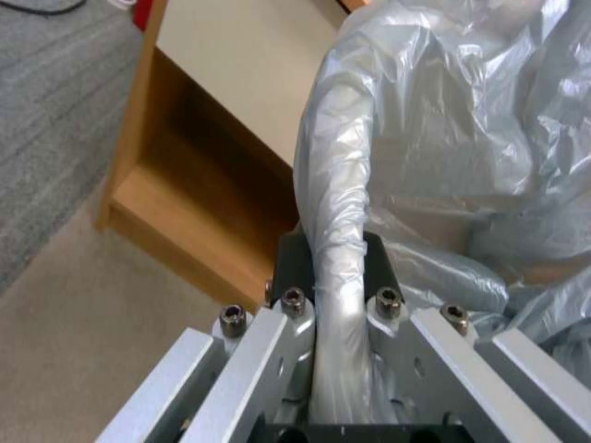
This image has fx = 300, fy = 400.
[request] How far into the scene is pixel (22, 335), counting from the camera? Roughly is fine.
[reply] It's 14 inches away.
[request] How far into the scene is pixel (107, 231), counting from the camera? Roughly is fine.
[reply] It's 19 inches away.
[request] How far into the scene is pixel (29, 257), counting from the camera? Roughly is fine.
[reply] It's 16 inches away.
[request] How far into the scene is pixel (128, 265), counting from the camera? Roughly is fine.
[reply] It's 19 inches away.
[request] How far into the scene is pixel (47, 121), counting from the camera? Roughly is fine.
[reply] It's 20 inches away.
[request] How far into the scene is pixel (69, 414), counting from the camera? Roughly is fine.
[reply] It's 14 inches away.
